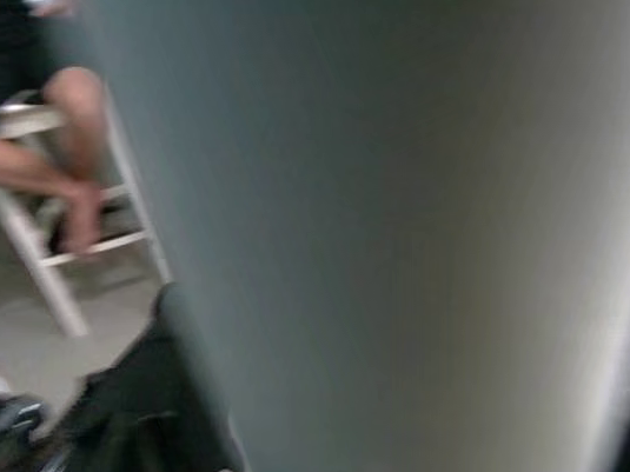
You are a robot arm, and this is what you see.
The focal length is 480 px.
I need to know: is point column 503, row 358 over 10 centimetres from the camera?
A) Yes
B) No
B) No
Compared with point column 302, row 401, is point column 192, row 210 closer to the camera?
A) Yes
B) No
A) Yes
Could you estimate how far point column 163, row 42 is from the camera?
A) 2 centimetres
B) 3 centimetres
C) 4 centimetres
C) 4 centimetres
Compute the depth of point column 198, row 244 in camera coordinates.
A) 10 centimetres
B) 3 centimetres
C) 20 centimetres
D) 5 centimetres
D) 5 centimetres
